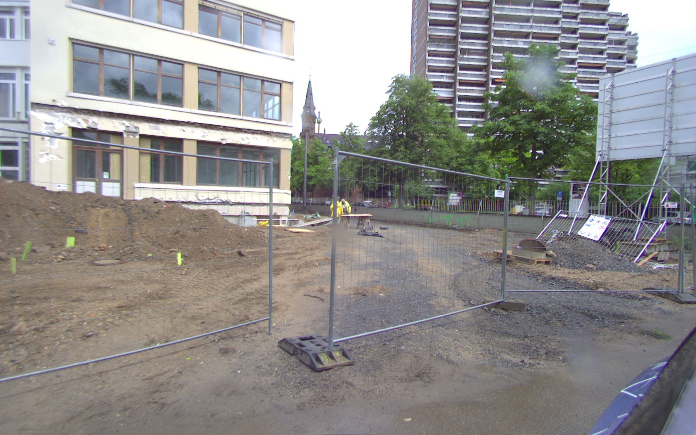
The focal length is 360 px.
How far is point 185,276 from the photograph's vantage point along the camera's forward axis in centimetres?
676

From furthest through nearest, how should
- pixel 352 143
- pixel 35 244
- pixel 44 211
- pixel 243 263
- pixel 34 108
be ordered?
pixel 352 143
pixel 34 108
pixel 44 211
pixel 35 244
pixel 243 263

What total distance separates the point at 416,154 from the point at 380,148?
5138 mm

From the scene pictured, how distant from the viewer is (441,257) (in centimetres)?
1042

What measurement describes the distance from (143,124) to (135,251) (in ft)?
45.2

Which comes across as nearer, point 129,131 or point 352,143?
point 129,131

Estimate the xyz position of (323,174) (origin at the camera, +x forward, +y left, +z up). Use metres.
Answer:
(42.56, 2.38, 4.45)

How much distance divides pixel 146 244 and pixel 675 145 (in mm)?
18002

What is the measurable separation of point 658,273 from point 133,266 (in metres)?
11.5

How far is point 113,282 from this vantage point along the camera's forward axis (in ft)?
19.9

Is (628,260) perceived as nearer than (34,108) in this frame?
Yes

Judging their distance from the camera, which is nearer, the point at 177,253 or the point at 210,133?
the point at 177,253

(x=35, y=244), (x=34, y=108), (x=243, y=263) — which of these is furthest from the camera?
(x=34, y=108)

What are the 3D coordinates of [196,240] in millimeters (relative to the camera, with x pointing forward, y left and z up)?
(10515, 4291, -762)

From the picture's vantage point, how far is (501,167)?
5444 centimetres

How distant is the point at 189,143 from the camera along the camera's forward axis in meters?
20.7

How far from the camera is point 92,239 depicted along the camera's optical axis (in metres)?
9.53

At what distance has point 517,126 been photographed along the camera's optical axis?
21156 millimetres

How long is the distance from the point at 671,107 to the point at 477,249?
9.56 metres

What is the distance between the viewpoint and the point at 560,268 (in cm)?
854

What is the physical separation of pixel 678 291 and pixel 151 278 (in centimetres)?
927

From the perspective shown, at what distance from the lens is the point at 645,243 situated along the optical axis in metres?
11.8

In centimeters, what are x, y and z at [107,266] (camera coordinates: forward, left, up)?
(733, 482, -104)
